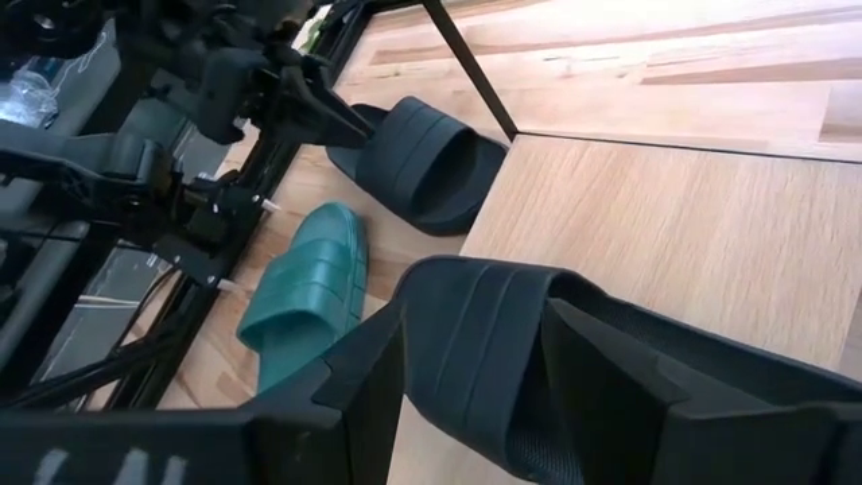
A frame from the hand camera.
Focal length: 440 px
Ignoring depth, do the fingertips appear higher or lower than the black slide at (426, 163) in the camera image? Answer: lower
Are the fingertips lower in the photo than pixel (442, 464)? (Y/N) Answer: N
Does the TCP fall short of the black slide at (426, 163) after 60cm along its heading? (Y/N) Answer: N
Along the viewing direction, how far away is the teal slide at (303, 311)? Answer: 34.2cm
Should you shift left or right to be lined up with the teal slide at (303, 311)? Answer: left
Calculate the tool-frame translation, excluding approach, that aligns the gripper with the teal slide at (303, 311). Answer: left by 11.7cm / down by 11.5cm
